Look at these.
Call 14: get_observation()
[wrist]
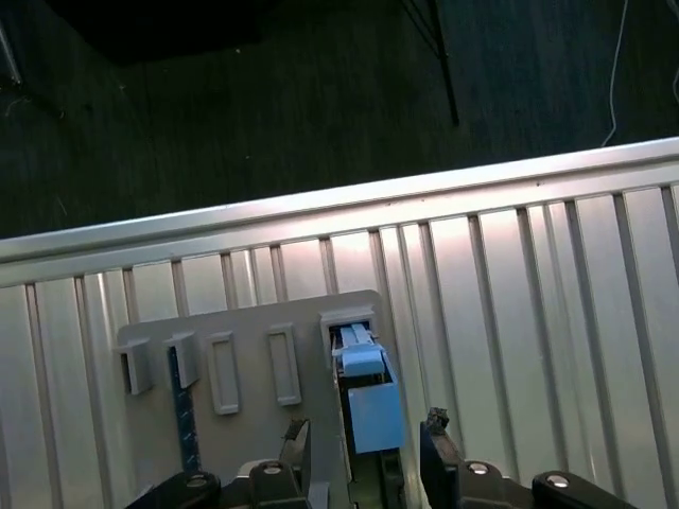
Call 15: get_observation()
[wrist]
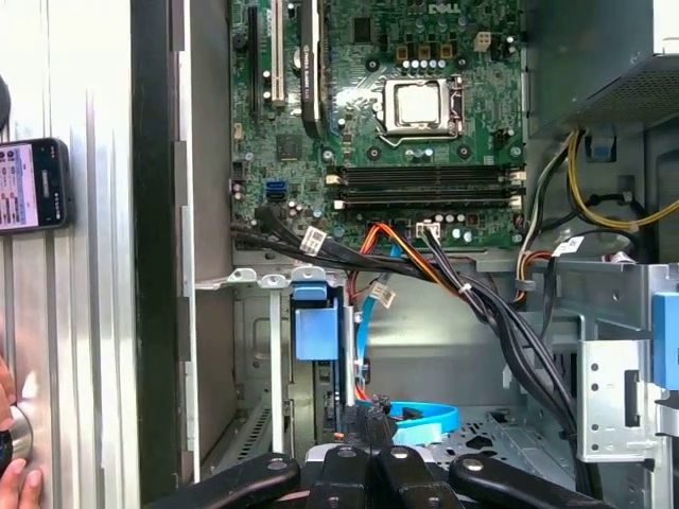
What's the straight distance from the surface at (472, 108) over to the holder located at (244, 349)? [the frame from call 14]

106.7 cm

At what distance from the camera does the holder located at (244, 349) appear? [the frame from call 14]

31.8 cm

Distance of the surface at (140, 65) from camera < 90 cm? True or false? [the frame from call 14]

false

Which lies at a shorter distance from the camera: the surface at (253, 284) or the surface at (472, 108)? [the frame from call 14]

the surface at (253, 284)

